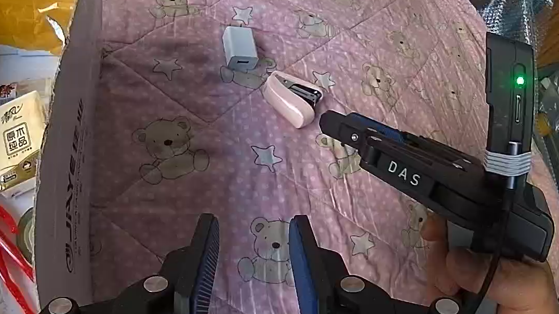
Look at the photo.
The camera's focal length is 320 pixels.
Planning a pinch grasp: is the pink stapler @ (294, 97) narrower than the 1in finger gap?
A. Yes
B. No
B. No
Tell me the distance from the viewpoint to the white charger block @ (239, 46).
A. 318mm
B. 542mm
A. 318mm
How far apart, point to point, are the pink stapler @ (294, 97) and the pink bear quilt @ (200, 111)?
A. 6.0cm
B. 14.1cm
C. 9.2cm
C. 9.2cm
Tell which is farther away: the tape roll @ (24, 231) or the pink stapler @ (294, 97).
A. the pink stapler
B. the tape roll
A. the pink stapler
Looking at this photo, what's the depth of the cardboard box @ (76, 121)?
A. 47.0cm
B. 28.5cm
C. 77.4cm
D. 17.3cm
D. 17.3cm
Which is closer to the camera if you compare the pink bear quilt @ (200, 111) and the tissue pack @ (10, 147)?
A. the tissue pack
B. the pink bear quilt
A. the tissue pack
